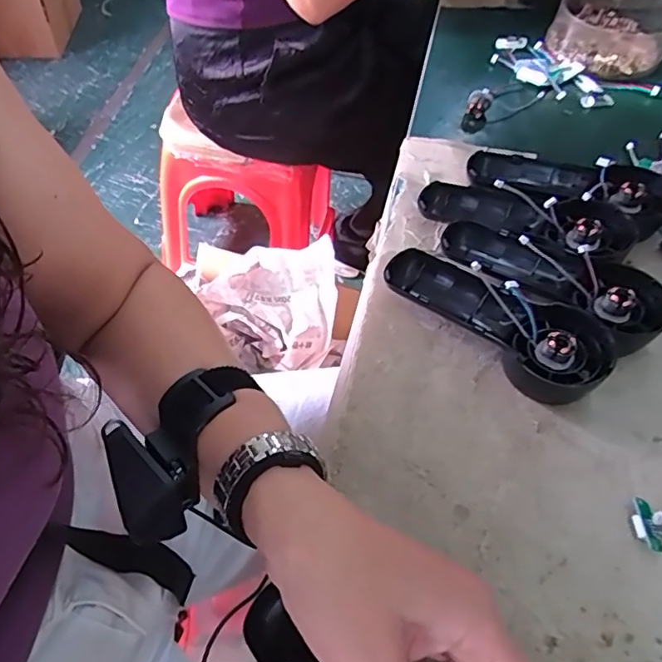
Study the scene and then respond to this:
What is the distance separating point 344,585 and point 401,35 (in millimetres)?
874

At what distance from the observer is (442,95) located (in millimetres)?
586

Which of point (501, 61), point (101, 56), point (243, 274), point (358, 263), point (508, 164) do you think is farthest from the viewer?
point (101, 56)

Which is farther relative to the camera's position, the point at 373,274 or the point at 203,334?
the point at 373,274

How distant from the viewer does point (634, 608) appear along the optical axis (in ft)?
1.059

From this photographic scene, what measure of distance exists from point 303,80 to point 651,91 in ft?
1.346

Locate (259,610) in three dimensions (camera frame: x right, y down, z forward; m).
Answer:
(-0.040, 0.150, 0.294)

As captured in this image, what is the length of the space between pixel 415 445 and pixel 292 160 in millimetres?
660

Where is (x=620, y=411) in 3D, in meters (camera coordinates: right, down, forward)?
(0.181, 0.051, 0.387)

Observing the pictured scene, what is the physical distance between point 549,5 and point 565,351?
1.681 ft

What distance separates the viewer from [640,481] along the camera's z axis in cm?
36.5

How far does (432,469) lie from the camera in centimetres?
35.2

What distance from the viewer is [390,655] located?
8.13 inches

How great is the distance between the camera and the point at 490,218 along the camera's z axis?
468 millimetres

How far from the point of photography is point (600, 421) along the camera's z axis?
1.256 ft

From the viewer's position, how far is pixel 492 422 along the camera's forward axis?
37.2 centimetres

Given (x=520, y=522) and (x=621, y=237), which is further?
(x=621, y=237)

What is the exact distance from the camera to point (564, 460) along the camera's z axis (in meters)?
0.365

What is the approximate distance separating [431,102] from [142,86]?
1593mm

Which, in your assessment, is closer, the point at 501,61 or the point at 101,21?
the point at 501,61

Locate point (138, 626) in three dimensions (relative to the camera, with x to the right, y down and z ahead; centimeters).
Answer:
(-12.3, 18.8, 33.6)

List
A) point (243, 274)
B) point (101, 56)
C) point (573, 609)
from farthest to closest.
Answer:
point (101, 56), point (243, 274), point (573, 609)

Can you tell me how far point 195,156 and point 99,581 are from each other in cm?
79.9
